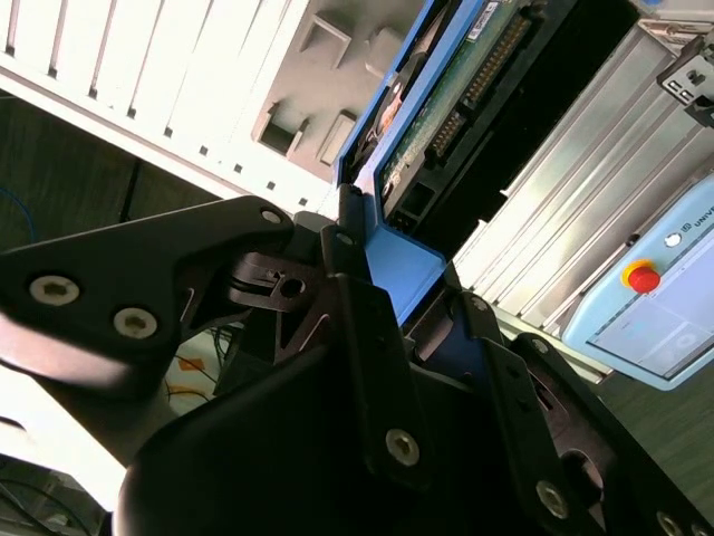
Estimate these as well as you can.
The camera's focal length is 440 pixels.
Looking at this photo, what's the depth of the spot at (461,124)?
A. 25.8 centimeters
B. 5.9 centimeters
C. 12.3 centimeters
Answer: C
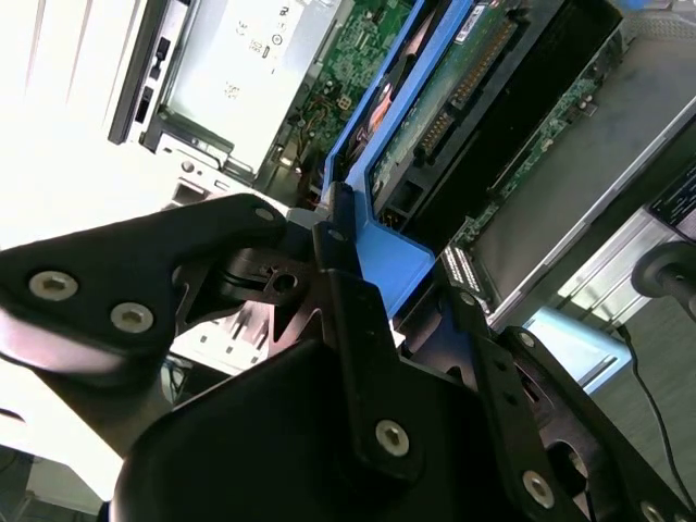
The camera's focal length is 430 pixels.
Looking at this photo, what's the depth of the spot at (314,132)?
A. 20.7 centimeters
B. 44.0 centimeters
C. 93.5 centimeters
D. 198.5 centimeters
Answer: B
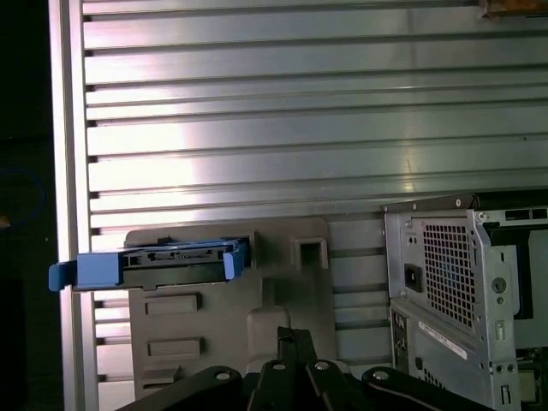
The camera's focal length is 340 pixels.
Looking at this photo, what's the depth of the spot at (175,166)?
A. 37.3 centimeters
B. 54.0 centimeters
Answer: A
